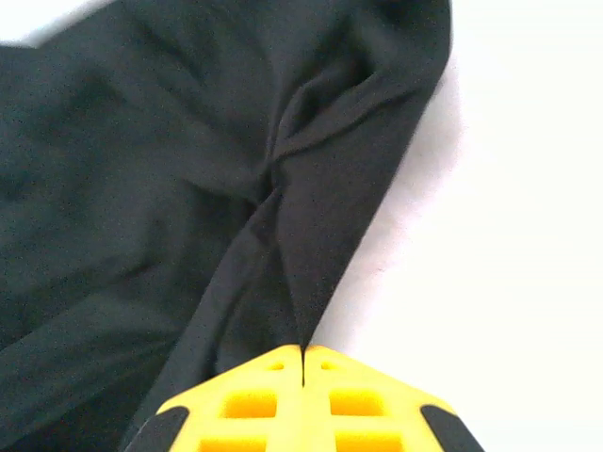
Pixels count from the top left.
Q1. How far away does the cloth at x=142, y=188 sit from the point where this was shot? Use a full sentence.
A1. The camera is separated from the cloth at x=142, y=188 by 0.243 m.

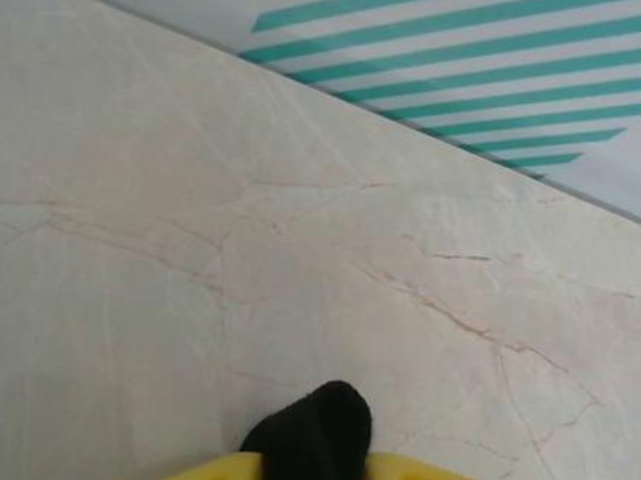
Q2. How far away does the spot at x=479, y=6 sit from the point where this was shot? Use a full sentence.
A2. The camera is separated from the spot at x=479, y=6 by 0.111 m.

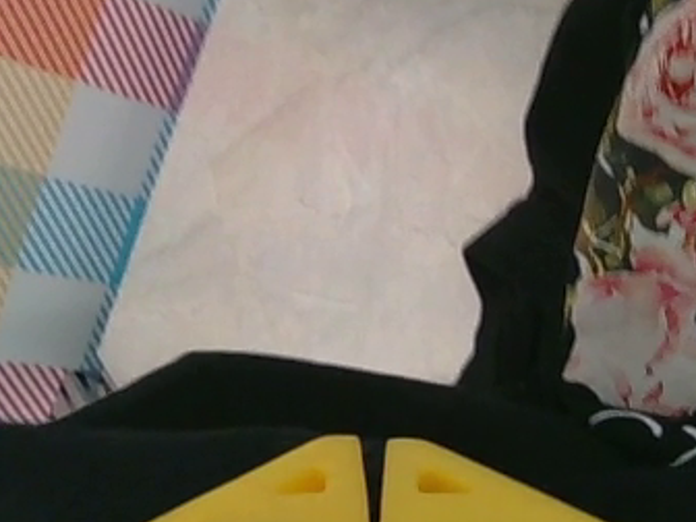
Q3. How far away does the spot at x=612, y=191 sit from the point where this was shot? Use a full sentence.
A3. The camera is separated from the spot at x=612, y=191 by 0.257 m.

